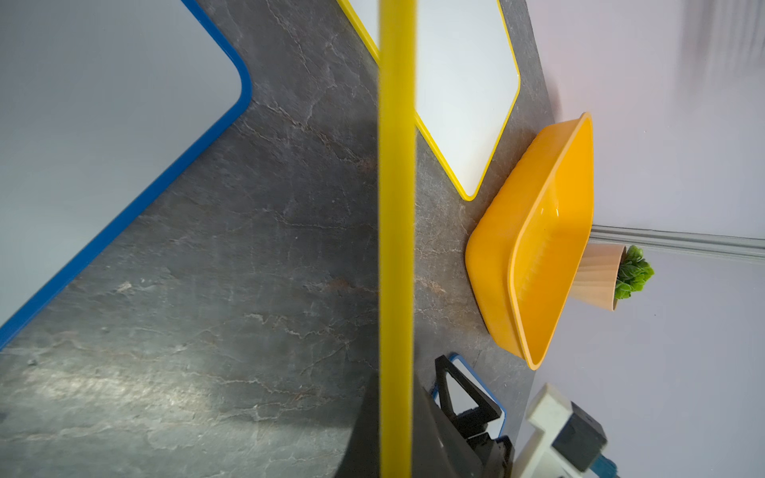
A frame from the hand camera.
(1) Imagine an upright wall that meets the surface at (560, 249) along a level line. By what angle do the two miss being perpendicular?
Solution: 83 deg
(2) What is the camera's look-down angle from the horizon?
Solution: 47 deg
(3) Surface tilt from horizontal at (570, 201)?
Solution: 81 deg
